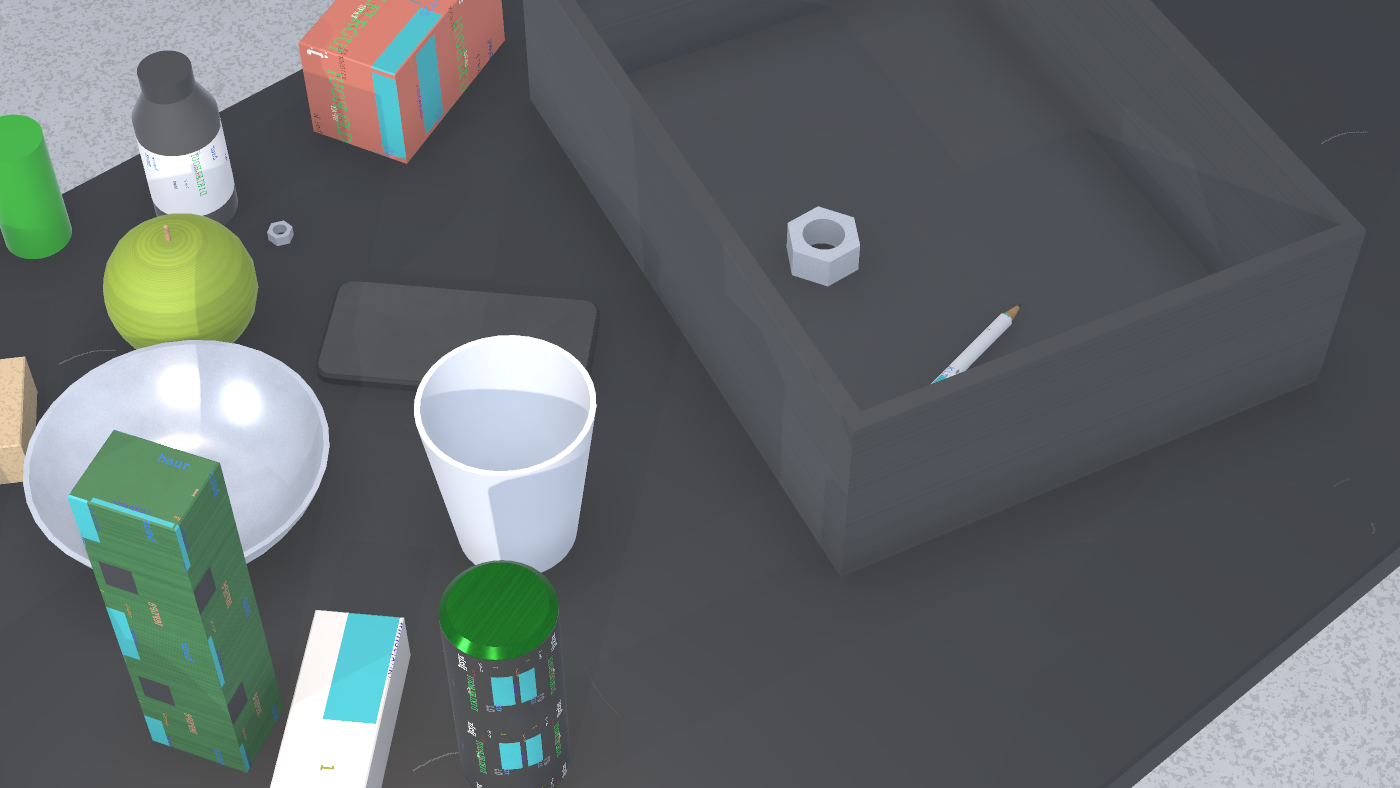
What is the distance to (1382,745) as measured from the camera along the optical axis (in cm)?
211.0

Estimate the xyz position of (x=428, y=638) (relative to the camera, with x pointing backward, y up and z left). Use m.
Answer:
(-1.147, -0.123, 0.137)

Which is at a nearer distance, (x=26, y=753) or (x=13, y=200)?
(x=26, y=753)

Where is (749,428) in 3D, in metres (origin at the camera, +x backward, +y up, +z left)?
(-1.226, -0.019, -0.027)

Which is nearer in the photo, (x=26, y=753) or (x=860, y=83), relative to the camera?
(x=26, y=753)

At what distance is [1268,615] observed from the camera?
3.798 ft

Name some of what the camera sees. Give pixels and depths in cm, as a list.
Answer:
- bowl [191, 415]: 122.3 cm
- bottle [182, 140]: 126.9 cm

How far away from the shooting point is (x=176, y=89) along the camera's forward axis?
125.3cm

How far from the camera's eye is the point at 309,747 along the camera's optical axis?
1.067 m

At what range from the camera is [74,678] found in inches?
44.56

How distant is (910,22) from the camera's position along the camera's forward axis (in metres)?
1.442

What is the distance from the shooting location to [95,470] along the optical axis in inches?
37.98

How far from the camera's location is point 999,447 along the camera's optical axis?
115.2 centimetres

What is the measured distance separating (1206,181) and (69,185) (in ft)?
5.384

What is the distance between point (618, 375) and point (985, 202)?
25.1cm

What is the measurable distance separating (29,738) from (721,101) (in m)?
0.564

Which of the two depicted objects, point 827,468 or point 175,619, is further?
point 827,468

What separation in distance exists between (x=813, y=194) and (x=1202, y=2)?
311 millimetres
